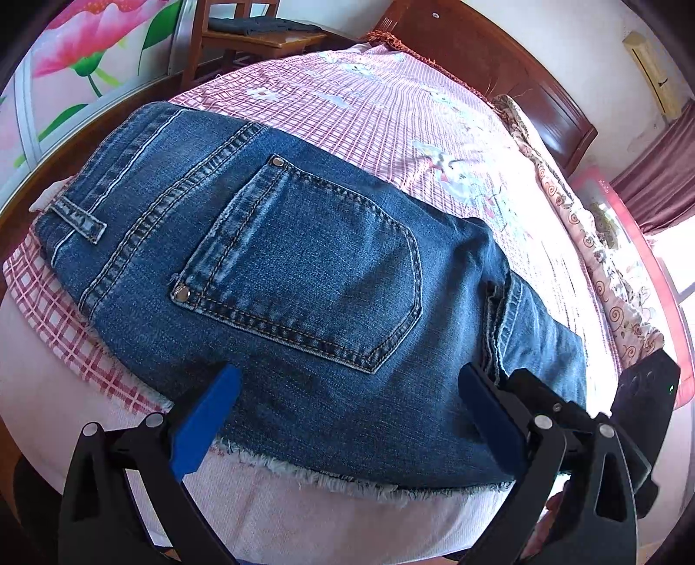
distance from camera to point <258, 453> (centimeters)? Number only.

10.0

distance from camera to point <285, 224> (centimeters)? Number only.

13.8

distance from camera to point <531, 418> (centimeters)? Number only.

6.3

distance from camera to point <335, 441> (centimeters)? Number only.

11.2

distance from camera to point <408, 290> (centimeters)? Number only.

16.4

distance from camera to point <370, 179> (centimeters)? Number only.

19.1

